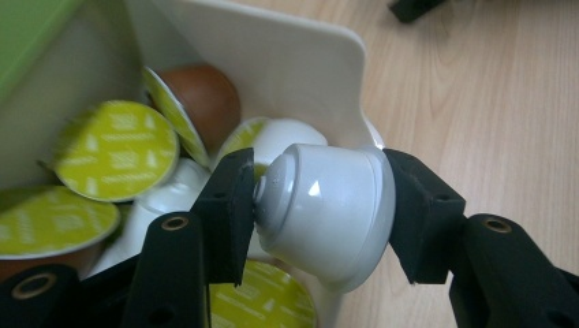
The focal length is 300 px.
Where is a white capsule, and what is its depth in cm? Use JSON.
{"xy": [328, 211], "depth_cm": 8.2}
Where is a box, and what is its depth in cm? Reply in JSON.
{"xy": [301, 62], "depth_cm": 13.0}
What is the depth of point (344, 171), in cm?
8.8
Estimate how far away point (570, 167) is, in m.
0.190
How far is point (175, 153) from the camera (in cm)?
14.9
